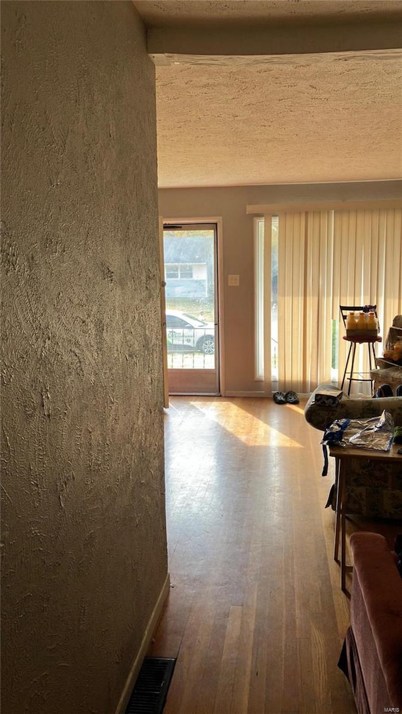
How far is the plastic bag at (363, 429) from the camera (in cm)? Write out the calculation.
Endpoints: (325, 431), (394, 436)
Physical size ≈ 34.9 cm
Apparent size = √((394 - 325)² + (436 - 431)²) = 69 px
Focal length ≈ 540 px
Depth = focal length × physical size / apparent size = 540 × 34.9 / 69 = 273.1 cm
